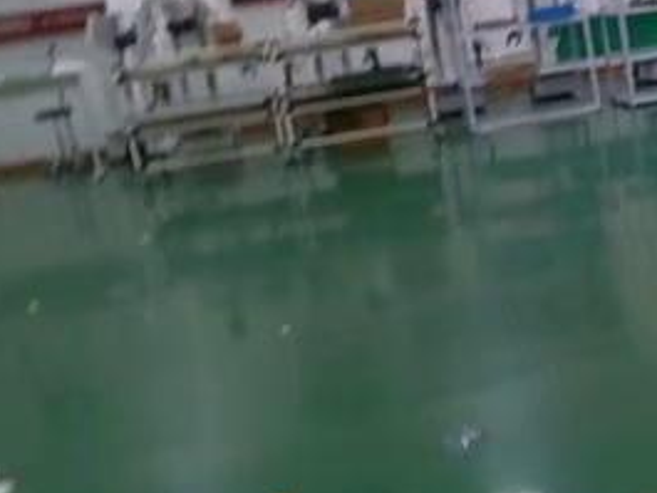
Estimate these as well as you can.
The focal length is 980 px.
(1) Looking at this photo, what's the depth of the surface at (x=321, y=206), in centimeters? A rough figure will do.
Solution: 510
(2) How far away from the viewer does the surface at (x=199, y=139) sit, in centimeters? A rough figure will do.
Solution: 685
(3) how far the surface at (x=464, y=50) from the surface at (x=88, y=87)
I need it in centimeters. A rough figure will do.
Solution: 273
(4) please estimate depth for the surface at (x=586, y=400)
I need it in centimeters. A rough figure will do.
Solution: 250
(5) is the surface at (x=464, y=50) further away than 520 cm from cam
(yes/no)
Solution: yes
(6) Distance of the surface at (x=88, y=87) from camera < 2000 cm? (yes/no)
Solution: yes
